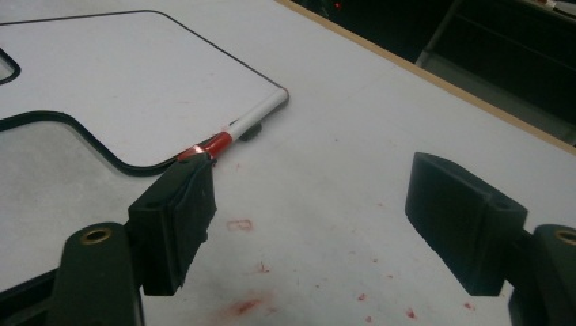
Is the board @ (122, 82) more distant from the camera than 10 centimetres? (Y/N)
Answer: Y
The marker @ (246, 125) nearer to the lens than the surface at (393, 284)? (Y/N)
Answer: N
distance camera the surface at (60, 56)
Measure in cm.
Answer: 23.0 centimetres
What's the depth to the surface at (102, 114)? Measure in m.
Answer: 0.198 metres
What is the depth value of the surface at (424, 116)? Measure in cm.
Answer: 32.8 centimetres
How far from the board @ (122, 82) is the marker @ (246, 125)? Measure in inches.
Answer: 4.0 inches
